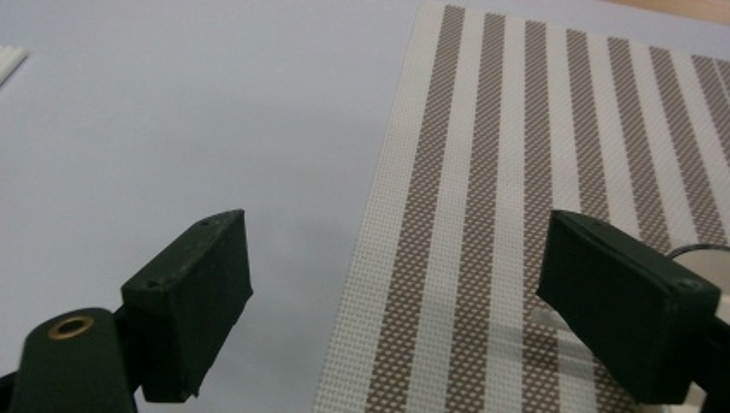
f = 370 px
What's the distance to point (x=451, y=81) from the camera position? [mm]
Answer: 178mm.
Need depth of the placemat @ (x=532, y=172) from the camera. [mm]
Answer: 154mm.
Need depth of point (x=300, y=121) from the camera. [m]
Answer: 0.160m.
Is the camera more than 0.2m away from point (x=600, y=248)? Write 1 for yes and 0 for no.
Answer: 0
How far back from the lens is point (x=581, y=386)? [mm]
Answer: 114mm.
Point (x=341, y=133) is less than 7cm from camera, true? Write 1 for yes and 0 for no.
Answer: 0
